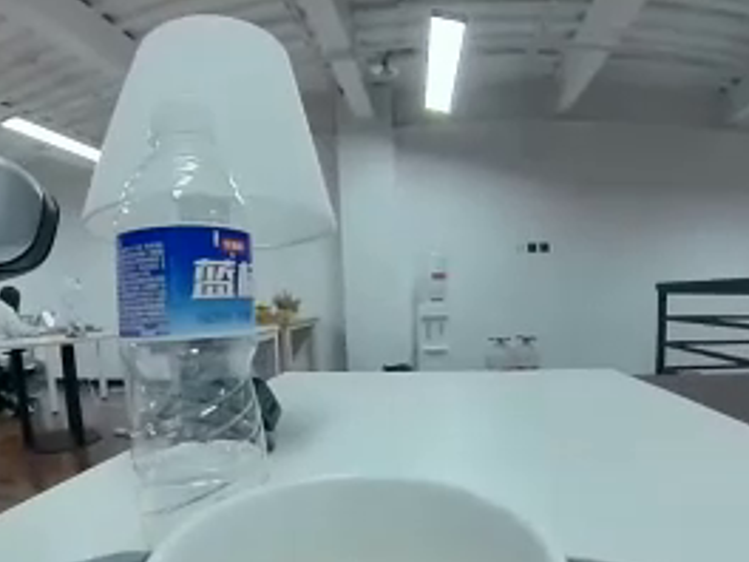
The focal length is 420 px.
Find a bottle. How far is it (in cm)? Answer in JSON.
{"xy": [182, 242], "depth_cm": 15.9}
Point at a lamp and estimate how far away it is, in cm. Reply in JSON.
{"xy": [222, 66], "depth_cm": 28.3}
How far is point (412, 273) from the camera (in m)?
3.78
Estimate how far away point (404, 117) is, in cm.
361.7
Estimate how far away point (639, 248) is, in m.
3.45
